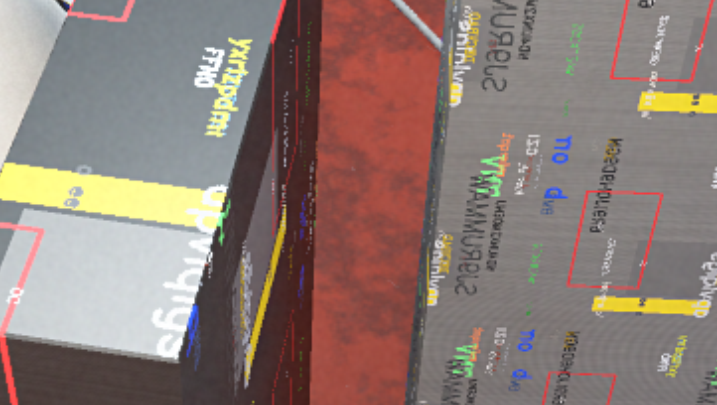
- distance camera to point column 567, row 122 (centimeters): 50
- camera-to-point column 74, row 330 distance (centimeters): 37
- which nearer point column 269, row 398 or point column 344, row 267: point column 269, row 398
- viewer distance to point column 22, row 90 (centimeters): 49
